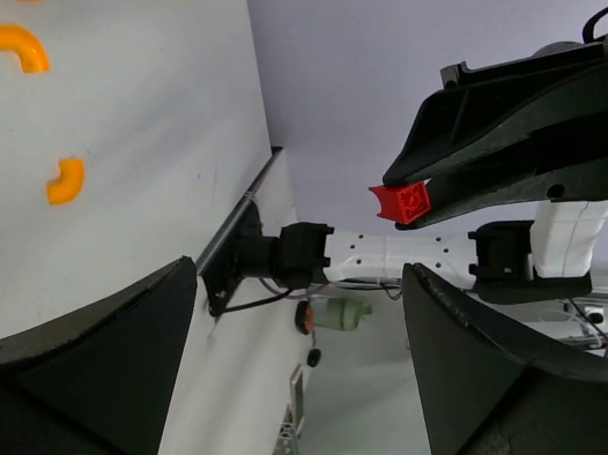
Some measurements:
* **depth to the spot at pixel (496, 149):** 0.202 meters.
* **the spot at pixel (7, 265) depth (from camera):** 0.315 meters.
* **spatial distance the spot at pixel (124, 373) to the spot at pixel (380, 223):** 0.854 meters.
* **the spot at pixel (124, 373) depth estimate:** 0.099 meters.
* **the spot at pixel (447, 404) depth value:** 0.101 meters.
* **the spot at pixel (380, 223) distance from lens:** 0.928 meters.
